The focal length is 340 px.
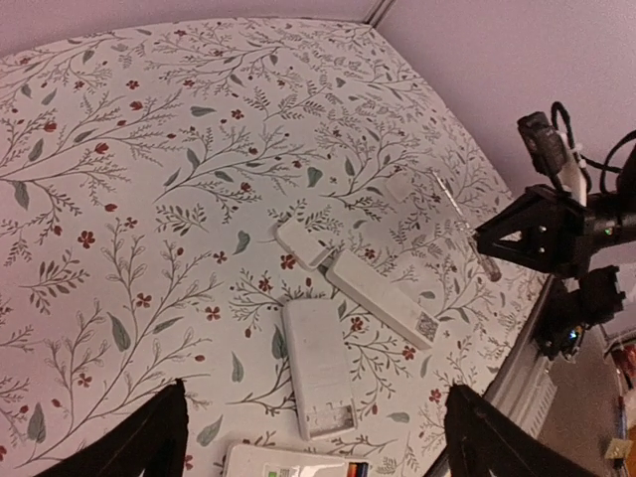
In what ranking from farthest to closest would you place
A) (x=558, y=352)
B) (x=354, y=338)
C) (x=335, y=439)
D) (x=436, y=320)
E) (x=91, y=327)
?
(x=558, y=352) > (x=436, y=320) > (x=354, y=338) > (x=335, y=439) > (x=91, y=327)

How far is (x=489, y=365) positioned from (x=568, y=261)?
0.219 m

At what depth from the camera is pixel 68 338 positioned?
0.218 m

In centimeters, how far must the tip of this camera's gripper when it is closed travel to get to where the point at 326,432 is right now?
21.1

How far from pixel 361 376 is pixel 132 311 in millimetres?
224

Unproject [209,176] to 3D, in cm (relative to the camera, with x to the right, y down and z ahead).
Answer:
(-11.2, -6.1, 34.4)

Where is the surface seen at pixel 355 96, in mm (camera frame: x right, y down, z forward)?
(66, -228, 528)

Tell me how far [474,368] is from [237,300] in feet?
1.021

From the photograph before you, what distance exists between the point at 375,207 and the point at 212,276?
227 mm

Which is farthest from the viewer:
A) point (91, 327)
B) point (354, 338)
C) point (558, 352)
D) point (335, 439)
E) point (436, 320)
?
point (558, 352)

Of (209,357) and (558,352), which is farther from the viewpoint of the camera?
(558,352)

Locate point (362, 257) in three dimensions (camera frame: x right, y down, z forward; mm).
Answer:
(53, 27, 383)

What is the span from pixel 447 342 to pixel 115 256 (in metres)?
0.378

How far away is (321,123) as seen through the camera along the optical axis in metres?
0.458

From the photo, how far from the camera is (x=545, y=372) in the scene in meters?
0.441

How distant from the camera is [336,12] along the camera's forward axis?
652 millimetres

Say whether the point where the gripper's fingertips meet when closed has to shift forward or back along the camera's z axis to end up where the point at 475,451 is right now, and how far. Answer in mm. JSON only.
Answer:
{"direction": "back", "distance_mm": 20}

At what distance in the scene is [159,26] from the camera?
0.417 metres

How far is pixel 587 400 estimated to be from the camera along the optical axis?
472 millimetres

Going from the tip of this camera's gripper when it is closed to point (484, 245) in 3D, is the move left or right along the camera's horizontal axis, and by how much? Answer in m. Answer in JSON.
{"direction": "right", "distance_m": 0.149}

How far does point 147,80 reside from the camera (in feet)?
1.191

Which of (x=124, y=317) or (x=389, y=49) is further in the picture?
(x=389, y=49)

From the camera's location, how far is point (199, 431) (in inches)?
9.17

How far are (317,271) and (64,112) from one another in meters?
0.342

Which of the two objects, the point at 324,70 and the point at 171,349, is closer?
the point at 171,349

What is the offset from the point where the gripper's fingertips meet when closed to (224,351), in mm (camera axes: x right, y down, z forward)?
(-79, 49, 180)

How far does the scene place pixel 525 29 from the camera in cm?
51.3
